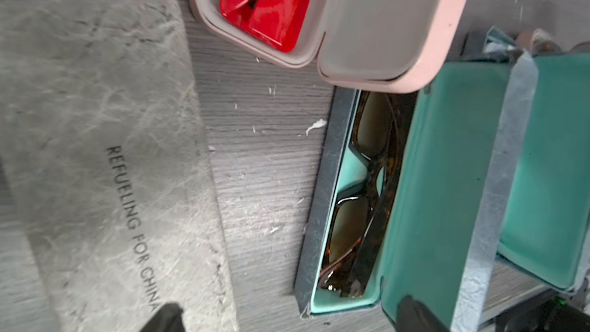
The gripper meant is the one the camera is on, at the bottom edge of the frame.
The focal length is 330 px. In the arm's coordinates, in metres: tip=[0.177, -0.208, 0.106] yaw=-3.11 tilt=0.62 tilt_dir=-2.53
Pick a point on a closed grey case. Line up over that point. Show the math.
Closed grey case: at (100, 166)
Where the gripper would land: (219, 245)
Gap right in the picture: about -0.043 m
Gap up in the picture: about 0.037 m
Picture right, in the arm's axes = (cos(yaw), sin(yaw)) = (cos(-3.11), sin(-3.11)) = (-1.000, -0.032)
Picture up, in the arm's axes = (-sin(yaw), cos(yaw)) = (0.032, -1.000)
Move = gap right * picture right + gap up * picture up = -0.043 * (-1.000, -0.032) + 0.037 * (0.032, -1.000) = (0.044, -0.036) m
New position = tip + move = (0.177, -0.208) + (0.044, -0.036) = (0.221, -0.244) m
Distance to move = sqrt(0.044^2 + (-0.036)^2) = 0.057 m
Lined up to begin with (within 0.02 m)? 0.057 >= 0.02, so no
